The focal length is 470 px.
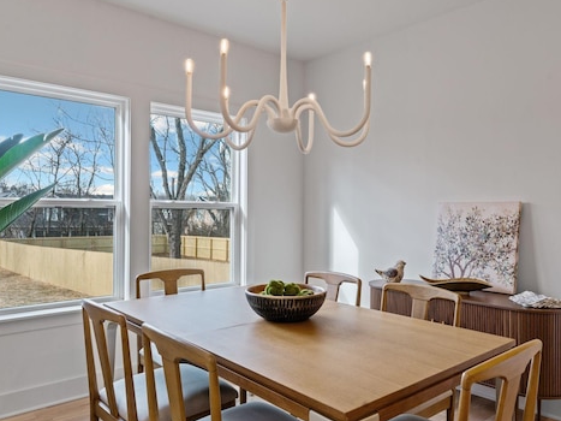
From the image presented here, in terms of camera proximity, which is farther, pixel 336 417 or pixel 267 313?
pixel 267 313

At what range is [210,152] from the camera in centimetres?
421

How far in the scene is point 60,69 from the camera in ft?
10.9

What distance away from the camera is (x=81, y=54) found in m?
3.40

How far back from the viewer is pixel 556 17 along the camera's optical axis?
2.87 meters

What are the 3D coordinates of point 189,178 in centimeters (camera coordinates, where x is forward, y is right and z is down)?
(409, -78, -27)

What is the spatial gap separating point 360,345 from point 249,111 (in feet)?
9.85

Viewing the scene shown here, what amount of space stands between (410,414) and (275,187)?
2834 mm

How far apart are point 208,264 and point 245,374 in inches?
104

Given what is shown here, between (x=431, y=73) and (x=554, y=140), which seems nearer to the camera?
(x=554, y=140)

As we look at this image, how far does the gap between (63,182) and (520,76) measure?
3.27m

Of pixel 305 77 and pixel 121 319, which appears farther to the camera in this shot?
pixel 305 77

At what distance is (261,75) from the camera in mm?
4405

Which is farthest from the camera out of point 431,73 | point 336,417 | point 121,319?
point 431,73

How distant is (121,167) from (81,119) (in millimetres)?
443

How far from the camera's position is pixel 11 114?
3257 mm

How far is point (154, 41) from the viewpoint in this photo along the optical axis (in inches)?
147

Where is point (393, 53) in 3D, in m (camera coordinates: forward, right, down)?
(3.87, 0.95, -1.32)

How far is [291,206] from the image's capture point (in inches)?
183

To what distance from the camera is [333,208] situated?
4437 mm

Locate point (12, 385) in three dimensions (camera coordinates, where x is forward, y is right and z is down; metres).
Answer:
(3.16, -1.71, 1.12)

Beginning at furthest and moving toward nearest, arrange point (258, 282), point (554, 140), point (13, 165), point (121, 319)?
point (258, 282) → point (554, 140) → point (13, 165) → point (121, 319)

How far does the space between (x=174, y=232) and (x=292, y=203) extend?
1.23 m
